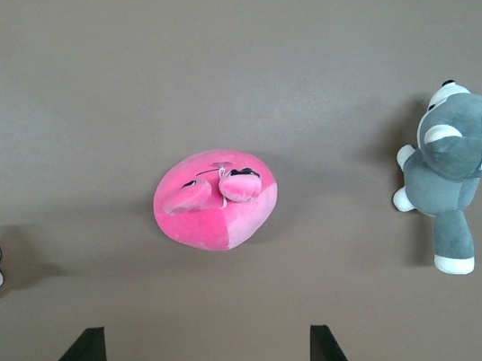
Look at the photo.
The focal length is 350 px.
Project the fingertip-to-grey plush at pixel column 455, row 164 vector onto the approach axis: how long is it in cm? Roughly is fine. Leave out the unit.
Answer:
30
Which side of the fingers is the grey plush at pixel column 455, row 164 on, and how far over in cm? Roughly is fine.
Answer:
right 31
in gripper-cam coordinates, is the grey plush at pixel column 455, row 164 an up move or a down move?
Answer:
up
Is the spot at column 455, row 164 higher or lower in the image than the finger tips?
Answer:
higher
